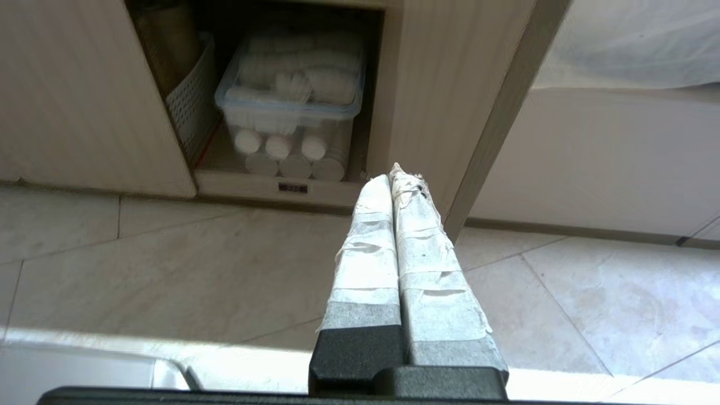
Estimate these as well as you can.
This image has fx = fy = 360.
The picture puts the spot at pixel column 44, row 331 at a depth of 0.697 meters.
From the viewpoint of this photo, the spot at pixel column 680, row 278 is 0.901 meters away.
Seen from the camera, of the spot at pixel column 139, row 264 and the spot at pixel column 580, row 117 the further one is the spot at pixel column 139, row 264.
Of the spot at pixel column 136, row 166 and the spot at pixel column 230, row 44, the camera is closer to the spot at pixel column 136, row 166.
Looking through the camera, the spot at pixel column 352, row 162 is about 0.894 meters away.
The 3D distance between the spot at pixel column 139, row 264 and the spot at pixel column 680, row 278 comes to 1.315 meters.
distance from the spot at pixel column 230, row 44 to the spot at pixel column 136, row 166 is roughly 0.459 meters
